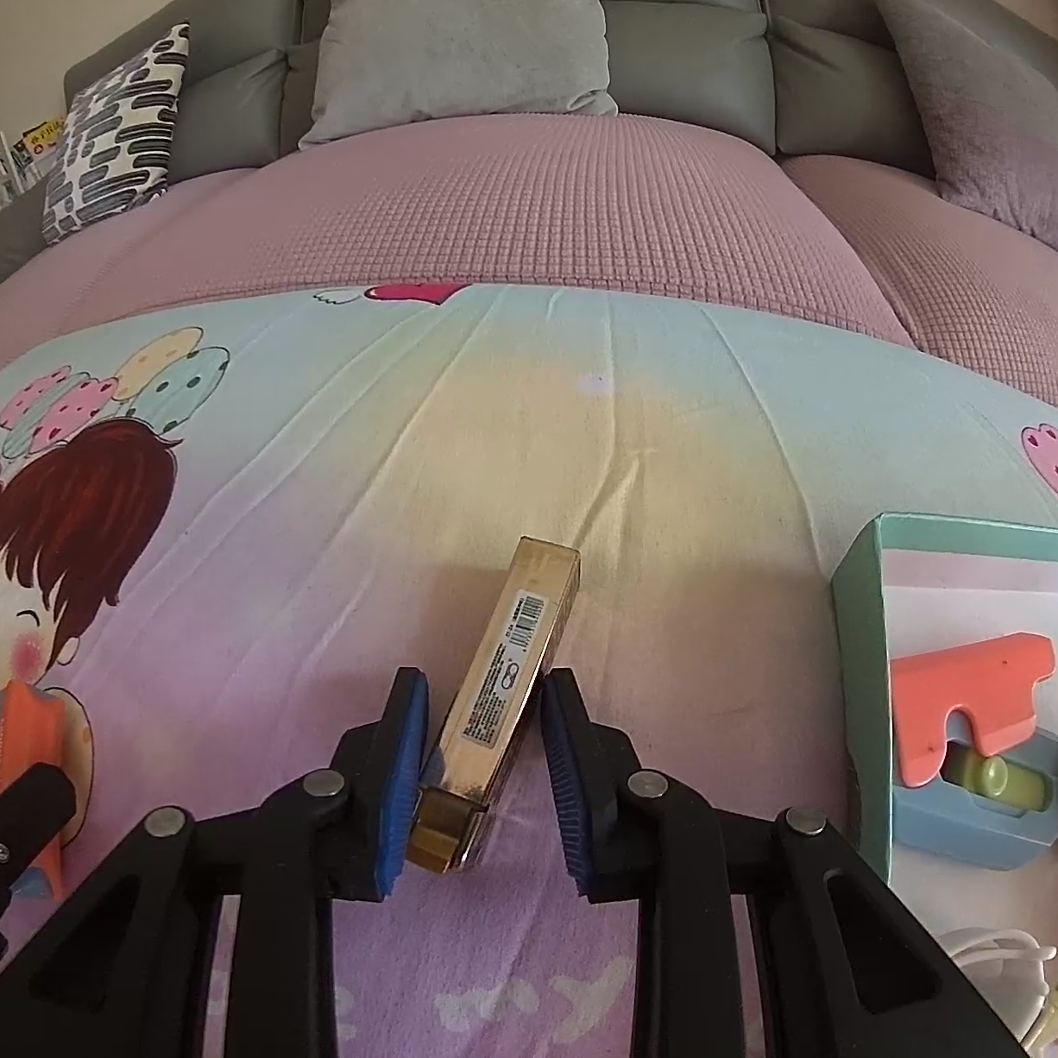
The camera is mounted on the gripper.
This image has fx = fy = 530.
**Question:** Estimate how far from the lens the slim gold box @ (470, 759) is. A rough figure will do.
**Answer:** ~10 cm

**Question:** The slim gold box @ (470, 759) less wide than 3.5 cm? Answer yes or no.
**Answer:** Yes

